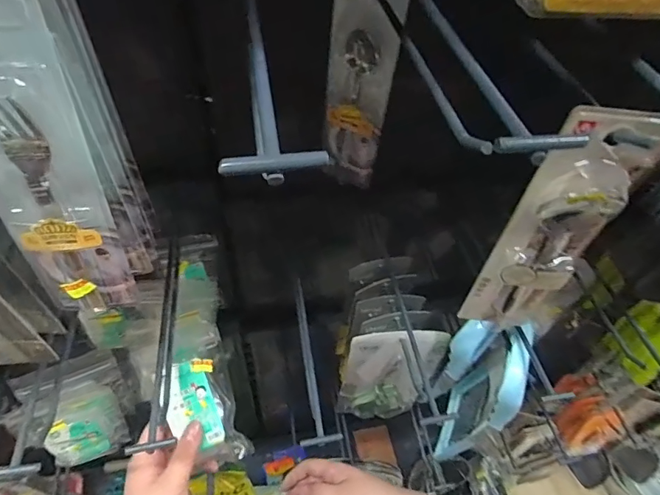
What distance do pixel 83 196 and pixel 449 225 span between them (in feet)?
1.727

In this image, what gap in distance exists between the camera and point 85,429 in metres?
0.461

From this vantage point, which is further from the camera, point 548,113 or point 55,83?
point 548,113

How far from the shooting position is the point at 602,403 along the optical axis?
79.4 centimetres

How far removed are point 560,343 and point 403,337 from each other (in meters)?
0.464

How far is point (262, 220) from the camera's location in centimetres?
90.4

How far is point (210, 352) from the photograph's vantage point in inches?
18.58

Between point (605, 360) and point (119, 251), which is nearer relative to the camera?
point (119, 251)

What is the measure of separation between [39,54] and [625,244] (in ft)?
1.788

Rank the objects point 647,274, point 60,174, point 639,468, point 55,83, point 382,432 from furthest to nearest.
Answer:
1. point 382,432
2. point 639,468
3. point 647,274
4. point 60,174
5. point 55,83

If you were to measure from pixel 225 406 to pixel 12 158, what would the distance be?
1.091ft

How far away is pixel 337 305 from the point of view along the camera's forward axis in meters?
0.896

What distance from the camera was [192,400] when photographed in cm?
46.0

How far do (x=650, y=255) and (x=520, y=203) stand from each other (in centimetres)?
26.4

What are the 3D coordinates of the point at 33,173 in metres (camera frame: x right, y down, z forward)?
(-0.148, -0.037, 0.229)

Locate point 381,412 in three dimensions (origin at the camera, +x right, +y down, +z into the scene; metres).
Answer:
(0.080, 0.254, 0.699)

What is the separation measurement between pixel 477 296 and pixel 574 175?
155 millimetres

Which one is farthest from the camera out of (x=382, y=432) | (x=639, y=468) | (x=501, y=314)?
(x=382, y=432)

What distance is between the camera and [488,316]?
0.429m

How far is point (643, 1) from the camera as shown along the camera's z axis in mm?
206

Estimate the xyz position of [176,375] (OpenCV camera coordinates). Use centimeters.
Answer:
(-15.4, 12.8, 45.8)

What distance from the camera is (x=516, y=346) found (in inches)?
19.67

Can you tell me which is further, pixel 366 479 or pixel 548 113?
pixel 366 479
